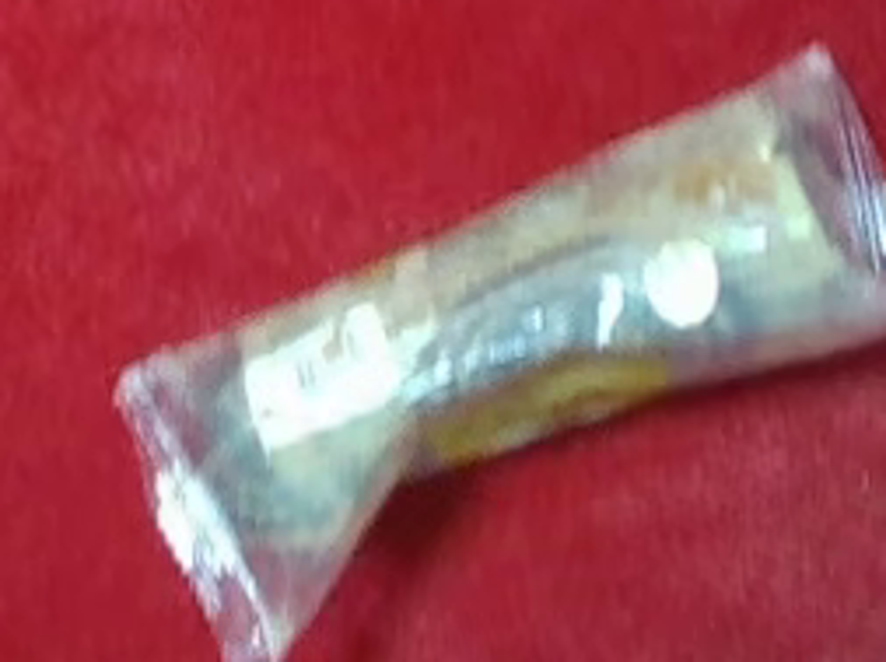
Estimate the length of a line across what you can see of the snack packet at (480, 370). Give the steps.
Real span ~ 13.3 cm
Edges: (166, 534), (877, 164)
Span in the image = sqrt((877 - 166)**2 + (534 - 164)**2) = 802 px
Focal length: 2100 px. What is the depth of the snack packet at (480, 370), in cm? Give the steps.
Distance from the camera = focal length * real span / span in the image = 2100 * 13.3 / 802 = 34.8 cm
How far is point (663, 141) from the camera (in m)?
0.35
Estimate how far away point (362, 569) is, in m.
0.38
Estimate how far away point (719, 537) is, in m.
0.37
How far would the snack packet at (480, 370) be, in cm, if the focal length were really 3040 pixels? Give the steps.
Distance from the camera = focal length * real span / span in the image = 3040 * 13.3 / 802 = 50.4 cm
